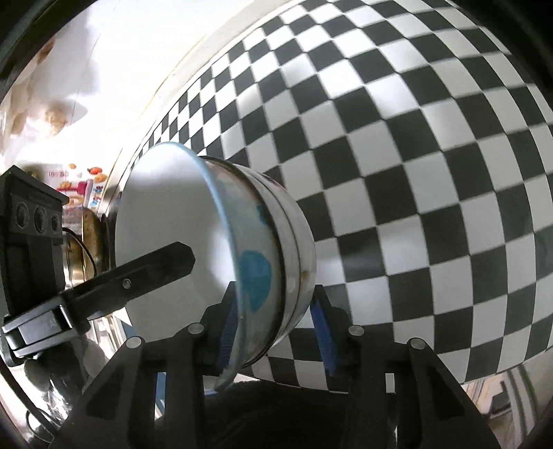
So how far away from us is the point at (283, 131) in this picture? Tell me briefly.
Estimated at 20.5 cm.
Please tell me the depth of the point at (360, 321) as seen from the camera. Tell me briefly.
About 17.0 cm from the camera.
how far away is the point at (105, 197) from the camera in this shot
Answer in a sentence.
That's 70.4 cm.
